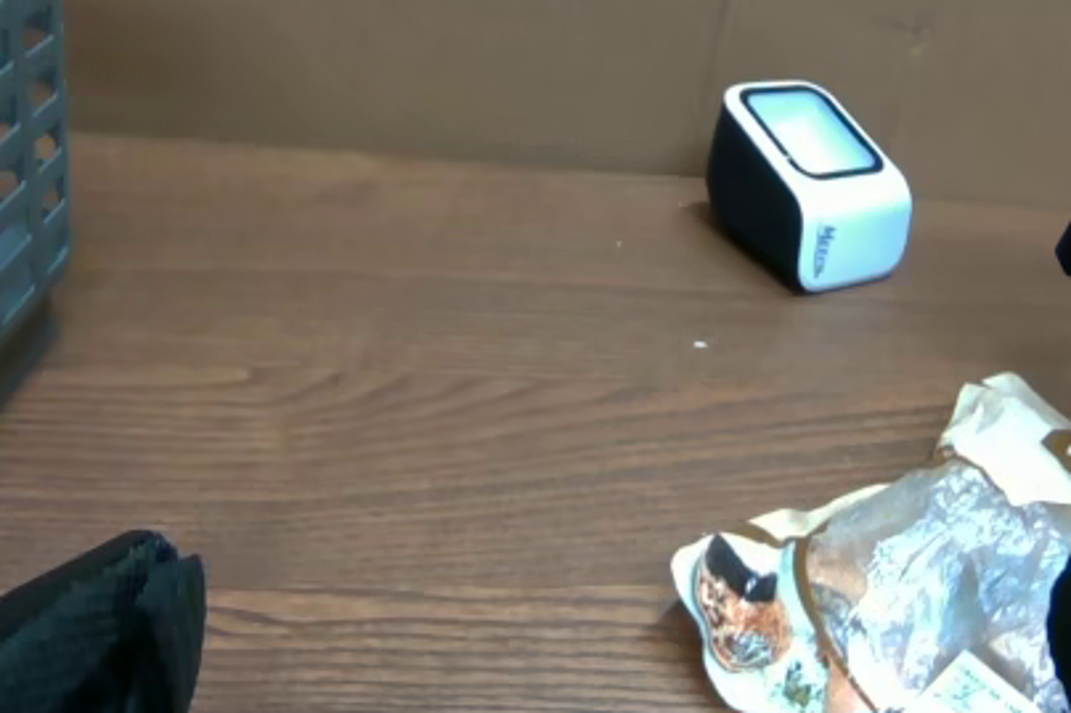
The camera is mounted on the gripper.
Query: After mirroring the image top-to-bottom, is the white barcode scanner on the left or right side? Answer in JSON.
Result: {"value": "right"}
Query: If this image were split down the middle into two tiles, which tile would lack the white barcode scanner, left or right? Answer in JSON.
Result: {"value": "left"}
